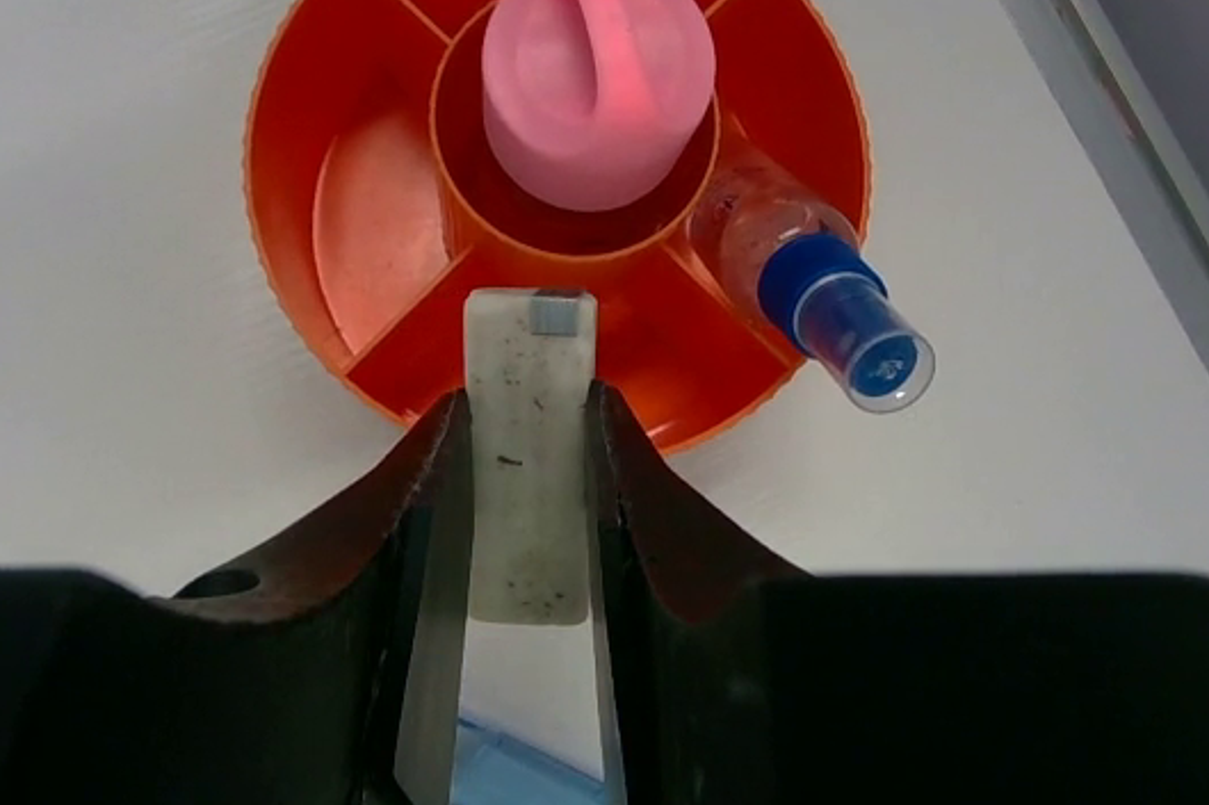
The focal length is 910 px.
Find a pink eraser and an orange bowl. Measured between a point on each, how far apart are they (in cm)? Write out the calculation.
Pink eraser: at (598, 46), depth ≈ 14.7 cm
Orange bowl: at (379, 210), depth ≈ 27.5 cm
Difference across the image ≈ 6.3 cm
Depth difference = 27.5 − 14.7 = 12.8 cm
Straight-line distance = √(difference across the image² + depth difference²) = √(6.3² + 12.8²) = 14.3 cm
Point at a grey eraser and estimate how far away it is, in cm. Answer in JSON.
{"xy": [530, 507], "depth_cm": 14.3}
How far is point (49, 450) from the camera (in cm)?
27.7
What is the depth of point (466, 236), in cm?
19.5
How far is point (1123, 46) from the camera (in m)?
0.36
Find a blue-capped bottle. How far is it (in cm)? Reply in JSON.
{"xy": [833, 302], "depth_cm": 17.0}
